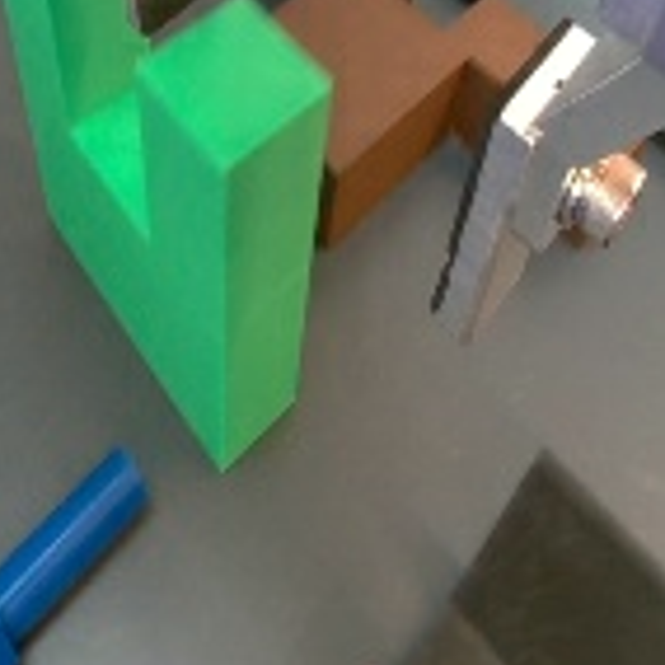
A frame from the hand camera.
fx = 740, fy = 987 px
**Question:** Quick one: the spot at pixel <564, 508> nearer the lens than the spot at pixel <292, 166>? Return a boolean.
**Answer:** False

**Question:** I'd like the distance from the camera to the spot at pixel <522, 498>. Report lengths in millimeters.
**Answer:** 196

**Question:** Estimate the distance from the camera to the spot at pixel <480, 512>. Report lengths in millimeters.
**Answer:** 227

**Question:** How far is the spot at pixel <161, 110> from the spot at pixel <362, 353>, in millimeters?
**Answer:** 114

**Question:** Let me know whether the spot at pixel <362, 353> is farther from the camera than 500 millimetres. Return a boolean.
**Answer:** False

**Question:** Please determine whether the spot at pixel <161, 110> is closer to the camera than the spot at pixel <259, 316>. Return a boolean.
**Answer:** True

**Question:** In the actual world, the spot at pixel <480, 512> is how far from the spot at pixel <522, 498>, in millimeters?
**Answer:** 32

